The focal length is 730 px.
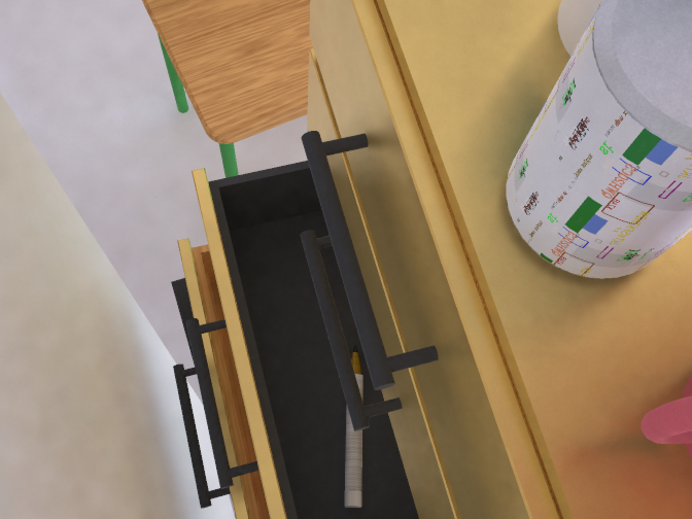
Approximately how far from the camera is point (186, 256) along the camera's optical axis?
75.7 cm

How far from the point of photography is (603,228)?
0.881 feet

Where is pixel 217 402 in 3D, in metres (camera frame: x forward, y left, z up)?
(0.704, 0.124, -0.137)

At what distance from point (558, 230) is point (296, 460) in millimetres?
453

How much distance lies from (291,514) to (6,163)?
327 mm

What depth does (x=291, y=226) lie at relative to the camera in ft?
2.493

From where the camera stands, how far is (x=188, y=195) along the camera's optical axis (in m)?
1.814

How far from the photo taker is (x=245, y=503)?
2.206ft

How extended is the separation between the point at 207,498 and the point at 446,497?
0.370 meters

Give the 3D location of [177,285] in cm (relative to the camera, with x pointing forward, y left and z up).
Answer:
(88.6, 20.4, -3.2)

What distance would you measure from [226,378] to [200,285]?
0.340 ft

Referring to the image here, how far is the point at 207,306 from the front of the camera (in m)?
0.763

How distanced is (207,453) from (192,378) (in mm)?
337

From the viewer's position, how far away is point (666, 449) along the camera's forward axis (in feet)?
0.945

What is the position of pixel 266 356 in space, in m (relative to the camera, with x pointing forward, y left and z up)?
(0.708, 0.077, -0.094)

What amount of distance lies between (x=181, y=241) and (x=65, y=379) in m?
0.329

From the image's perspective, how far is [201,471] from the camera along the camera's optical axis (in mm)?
734

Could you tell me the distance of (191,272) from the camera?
0.751 metres
